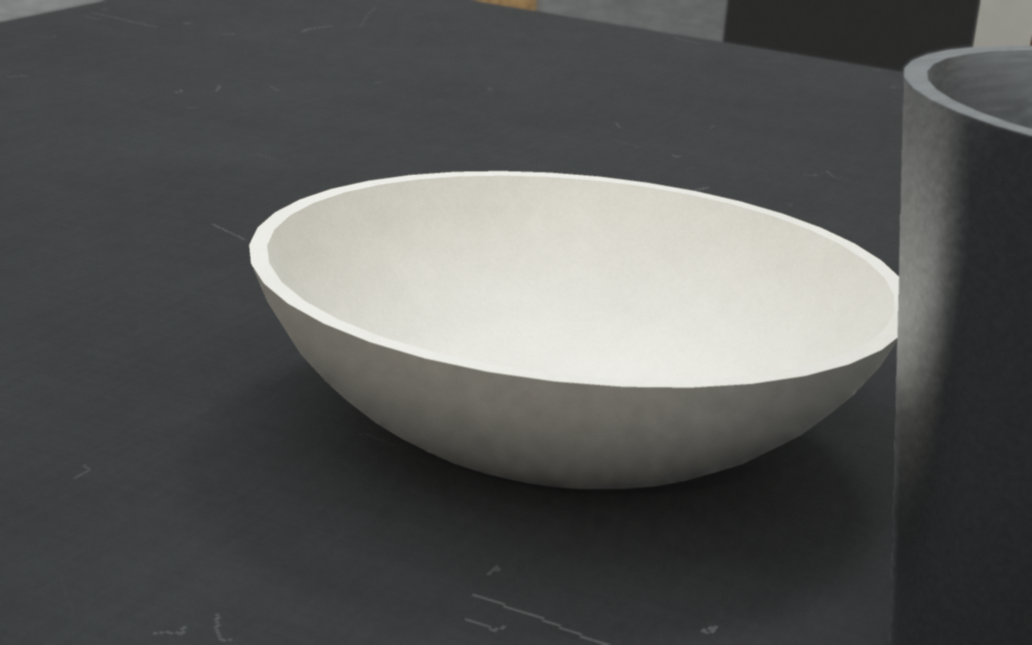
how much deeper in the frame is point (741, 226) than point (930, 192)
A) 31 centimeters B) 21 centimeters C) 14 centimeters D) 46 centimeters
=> C
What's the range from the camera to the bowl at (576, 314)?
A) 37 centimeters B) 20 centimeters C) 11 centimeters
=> A
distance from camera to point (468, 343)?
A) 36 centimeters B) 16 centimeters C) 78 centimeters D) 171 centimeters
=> A
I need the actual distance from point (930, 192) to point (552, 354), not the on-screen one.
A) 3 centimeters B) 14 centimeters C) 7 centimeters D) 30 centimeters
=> B
